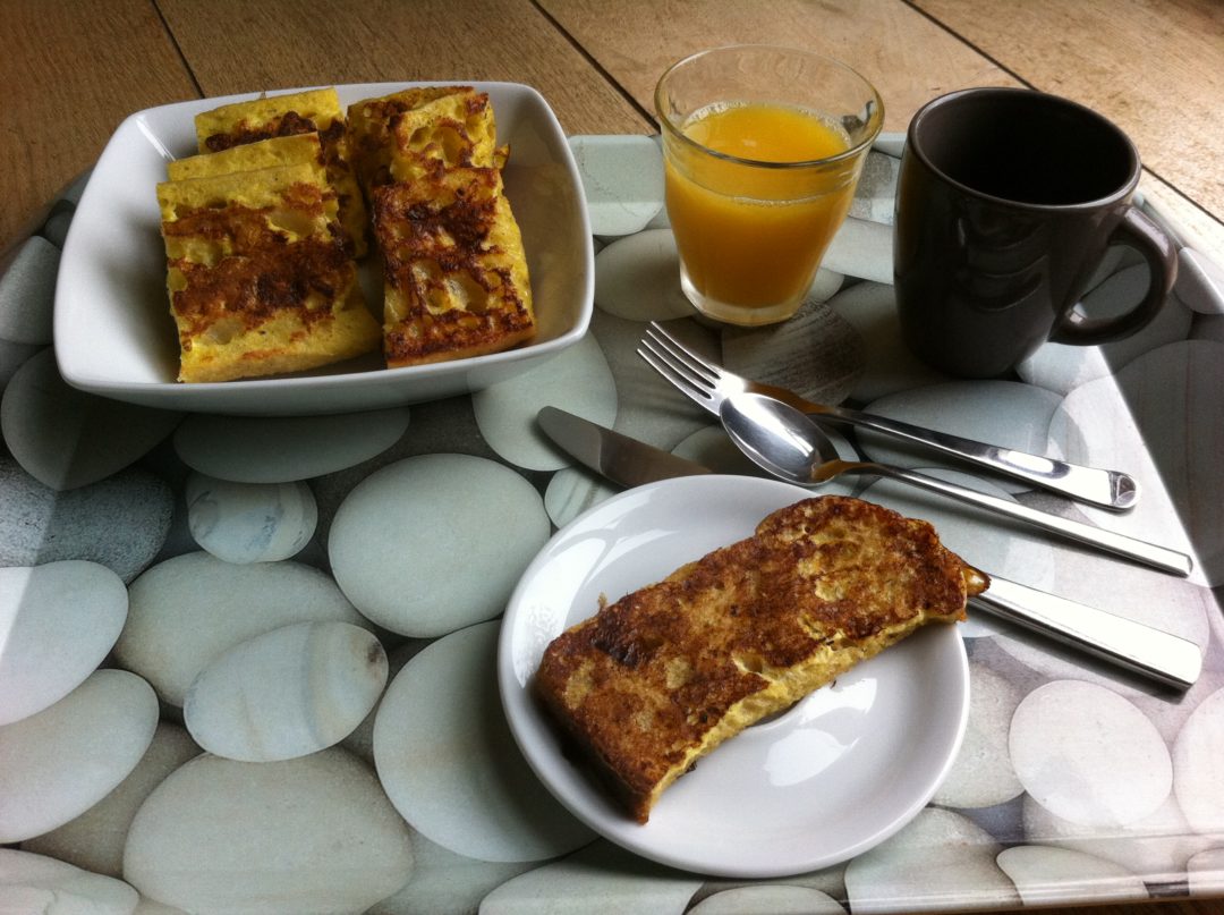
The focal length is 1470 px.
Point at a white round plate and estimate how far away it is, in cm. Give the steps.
Position in the image: (770, 763)
Opposite edges: (532, 565), (909, 819)
Size in pixels = sqrt((909 - 532)^2 + (819 - 565)^2) = 455 px
Physical size: about 13.4 cm
Depth = focal length * physical size / size in pixels = 1470 * 13.4 / 455 = 43.3 cm
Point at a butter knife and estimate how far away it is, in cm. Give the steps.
Position in the image: (997, 598)
Opposite edges: (537, 416), (1198, 671)
Size in pixels = sqrt((1198 - 537)^2 + (671 - 416)^2) = 708 px
Physical size: about 22.3 cm
Depth = focal length * physical size / size in pixels = 1470 * 22.3 / 708 = 46.3 cm
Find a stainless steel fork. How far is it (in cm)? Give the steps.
Position in the image: (968, 450)
Opposite edges: (638, 354), (1137, 498)
Size in pixels = sqrt((1137 - 638)^2 + (498 - 354)^2) = 519 px
Physical size: about 18.2 cm
Depth = focal length * physical size / size in pixels = 1470 * 18.2 / 519 = 51.5 cm
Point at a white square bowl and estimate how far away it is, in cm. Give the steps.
Position in the image: (139, 306)
Opposite edges: (56, 299), (587, 244)
Size in pixels = sqrt((587 - 56)^2 + (299 - 244)^2) = 534 px
Physical size: about 19.1 cm
Depth = focal length * physical size / size in pixels = 1470 * 19.1 / 534 = 52.6 cm
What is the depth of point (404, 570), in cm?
47.9
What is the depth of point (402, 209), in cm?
52.6
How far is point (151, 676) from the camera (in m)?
0.450
